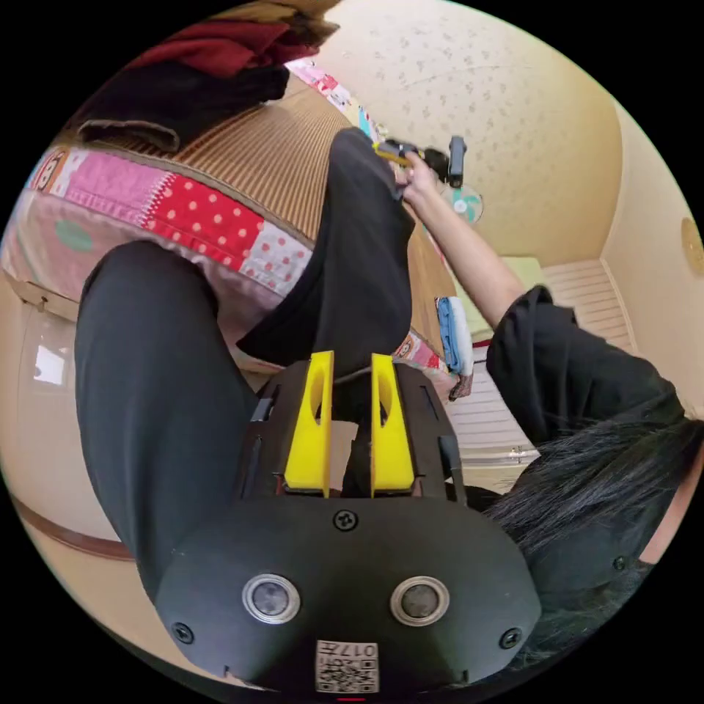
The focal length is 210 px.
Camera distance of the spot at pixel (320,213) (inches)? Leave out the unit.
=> 9.8
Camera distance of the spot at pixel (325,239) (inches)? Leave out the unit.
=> 9.3
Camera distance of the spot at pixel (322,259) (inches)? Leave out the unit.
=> 9.2
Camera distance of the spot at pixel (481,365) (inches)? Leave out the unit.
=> 83.6
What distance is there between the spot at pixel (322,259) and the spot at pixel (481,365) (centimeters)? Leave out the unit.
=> 241.0
